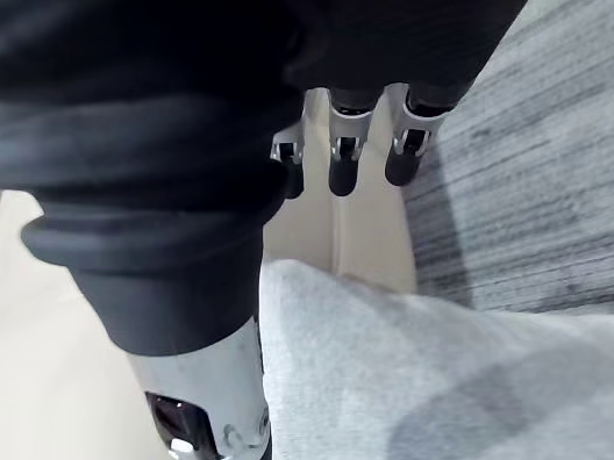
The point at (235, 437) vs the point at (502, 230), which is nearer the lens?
The point at (235, 437).
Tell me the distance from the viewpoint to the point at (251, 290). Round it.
3 inches.
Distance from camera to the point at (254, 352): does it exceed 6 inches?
No.
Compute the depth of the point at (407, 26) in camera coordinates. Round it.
3 inches.
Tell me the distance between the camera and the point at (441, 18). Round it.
3 inches.
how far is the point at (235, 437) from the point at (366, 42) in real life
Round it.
3 inches.
